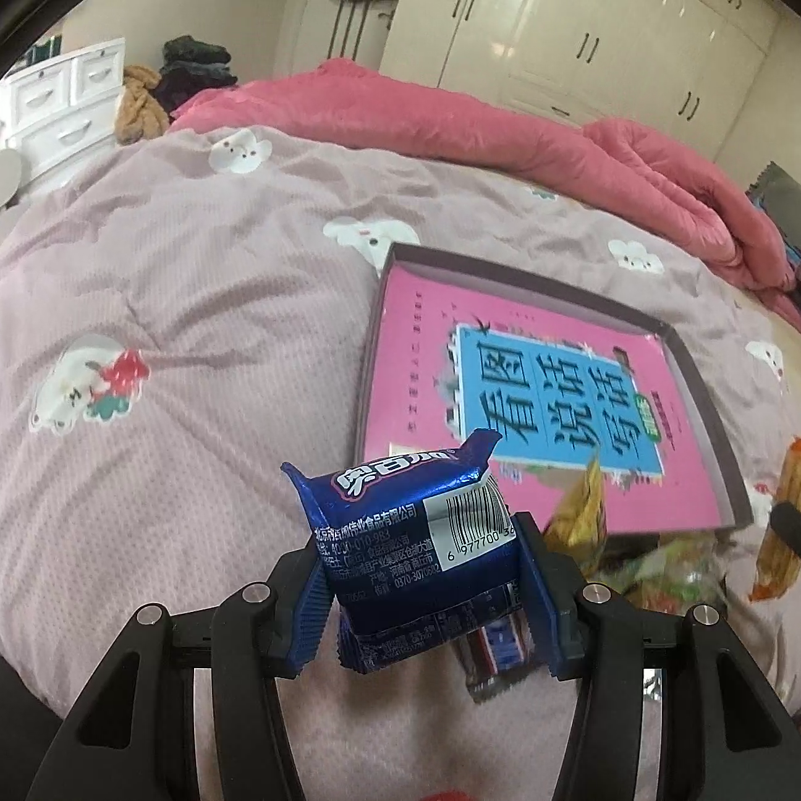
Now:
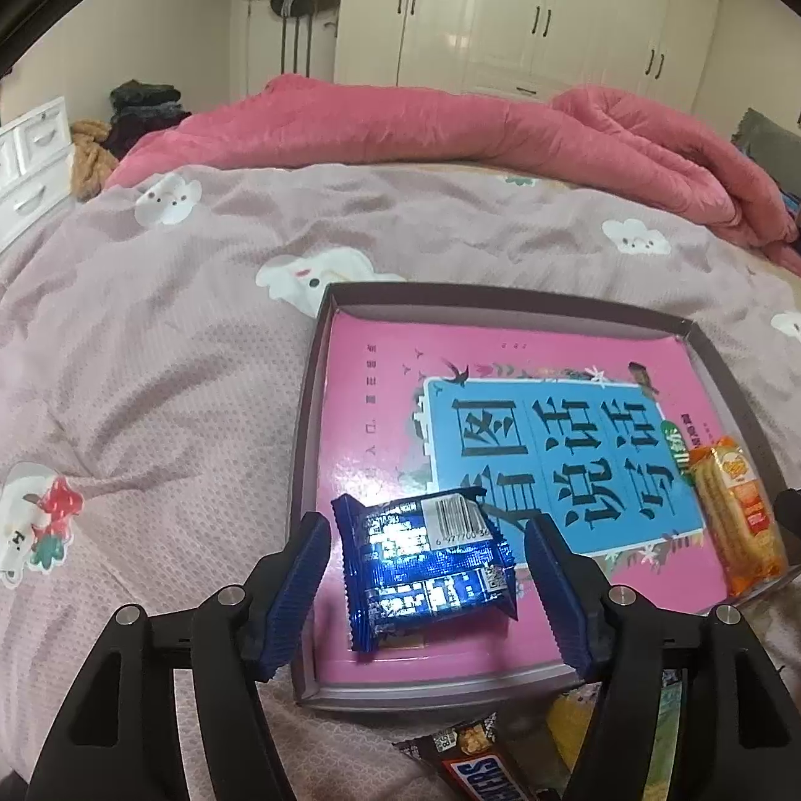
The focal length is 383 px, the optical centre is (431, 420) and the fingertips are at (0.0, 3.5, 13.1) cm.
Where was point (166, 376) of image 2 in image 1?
[249, 284]
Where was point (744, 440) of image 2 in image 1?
[703, 423]
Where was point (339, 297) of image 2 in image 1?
[398, 254]
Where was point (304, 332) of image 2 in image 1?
[368, 273]
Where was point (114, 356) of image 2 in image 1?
[196, 263]
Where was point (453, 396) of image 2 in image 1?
[478, 339]
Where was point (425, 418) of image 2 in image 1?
[456, 349]
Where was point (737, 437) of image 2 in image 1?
[697, 419]
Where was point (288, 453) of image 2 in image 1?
[352, 352]
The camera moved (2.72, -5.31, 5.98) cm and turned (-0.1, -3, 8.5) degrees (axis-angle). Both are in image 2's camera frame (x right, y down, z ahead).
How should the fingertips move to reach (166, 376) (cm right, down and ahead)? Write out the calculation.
Match in image 1: (249, 284)
Lens distortion: too large to triangulate
Depth ≈ 18.8 cm
Right of the camera ≈ -15.8 cm
Down from the camera ≈ -2.6 cm
Offset = (right, down, depth) − fingertips = (-15.8, -2.6, 18.8) − (0.0, 3.5, 13.1) = (-15.8, -6.1, 5.7) cm
Between the fingers? no
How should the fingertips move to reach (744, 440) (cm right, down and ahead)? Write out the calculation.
Match in image 1: (703, 423)
Lens distortion: too large to triangulate
Depth ≈ 21.7 cm
Right of the camera ≈ 23.7 cm
Down from the camera ≈ 1.5 cm
Offset = (right, down, depth) − fingertips = (23.7, 1.5, 21.7) − (0.0, 3.5, 13.1) = (23.7, -2.0, 8.6) cm
Between the fingers? no
